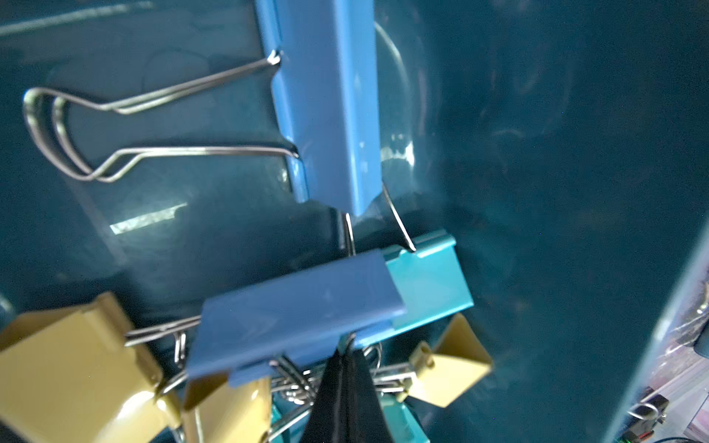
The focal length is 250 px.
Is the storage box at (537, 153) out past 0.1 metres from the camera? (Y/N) N
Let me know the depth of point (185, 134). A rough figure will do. 0.06 metres
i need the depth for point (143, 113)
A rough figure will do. 0.06 metres
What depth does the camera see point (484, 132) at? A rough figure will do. 0.07 metres
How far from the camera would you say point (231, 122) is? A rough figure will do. 0.07 metres
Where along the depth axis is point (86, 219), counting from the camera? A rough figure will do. 0.06 metres
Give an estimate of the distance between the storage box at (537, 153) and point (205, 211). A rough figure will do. 0.09 metres
